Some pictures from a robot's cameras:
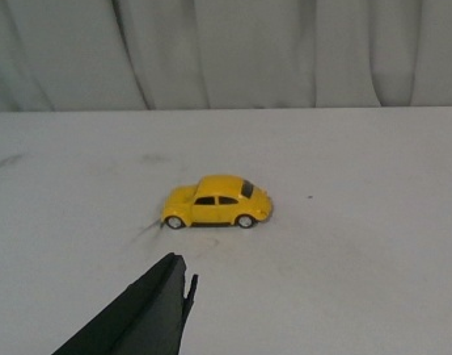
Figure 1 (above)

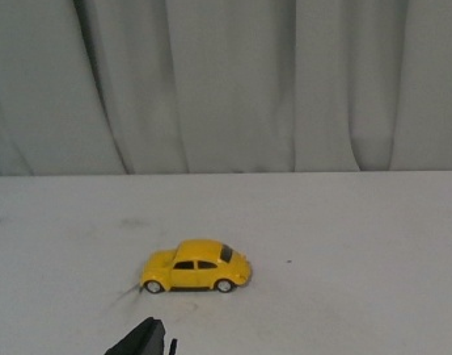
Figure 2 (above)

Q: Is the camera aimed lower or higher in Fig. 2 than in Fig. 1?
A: Higher.
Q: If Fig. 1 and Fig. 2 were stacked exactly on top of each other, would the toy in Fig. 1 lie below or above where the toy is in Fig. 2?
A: Above.
